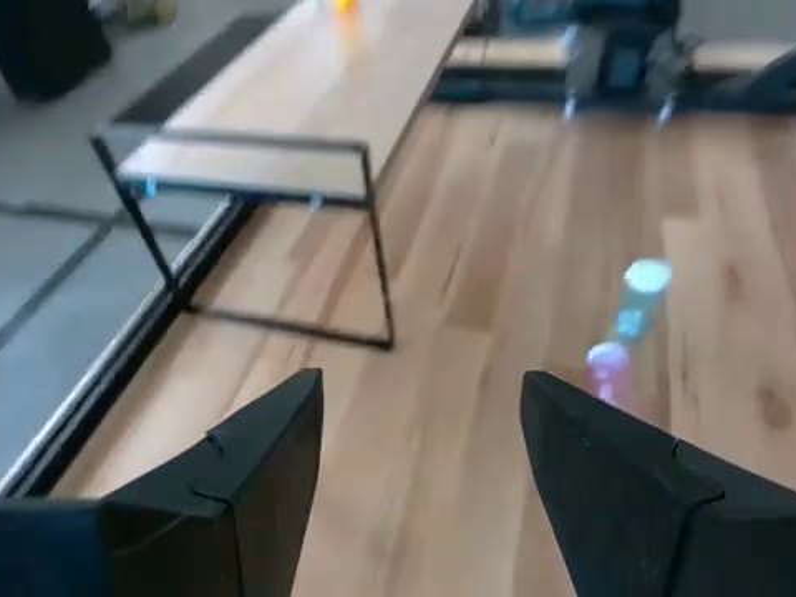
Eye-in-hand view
How much more forward travel do the fingers need to be level with the white cap @ (x=647, y=276) (millimeters)?
About 264 mm.
Relative to the hand, does the white cap @ (x=647, y=276) fall on the left or right?
Right.
